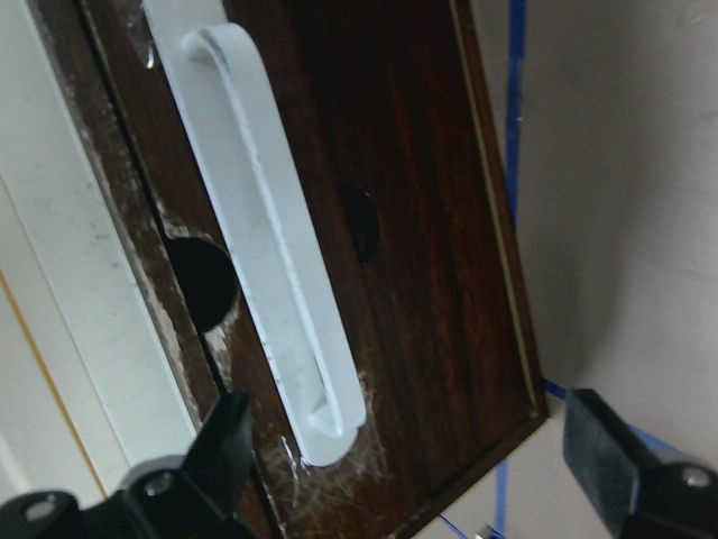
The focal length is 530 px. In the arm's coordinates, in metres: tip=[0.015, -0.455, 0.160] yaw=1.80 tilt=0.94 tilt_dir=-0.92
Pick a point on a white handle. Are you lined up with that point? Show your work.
White handle: pixel (213, 64)
Going straight down, the gripper lands at: (671, 232)
Error right in the image ≈ -0.094 m
Error up in the image ≈ 0.085 m
Image right, in the arm's axes = (cos(yaw), sin(yaw)) = (cos(1.80), sin(1.80)) = (-0.227, 0.974)
Image up, in the arm's axes = (-sin(yaw), cos(yaw)) = (-0.974, -0.227)
Move = error right × image right + error up × image up = -0.094 × (-0.227, 0.974) + 0.085 × (-0.974, -0.227) = (-0.061, -0.111) m
New position = tip + move = (0.015, -0.455) + (-0.061, -0.111) = (-0.046, -0.566) m
Length of the move = √((-0.061)² + (-0.111)²) = 0.127 m
Lined up (within 0.02 m)? 0.127 ≥ 0.02, so no
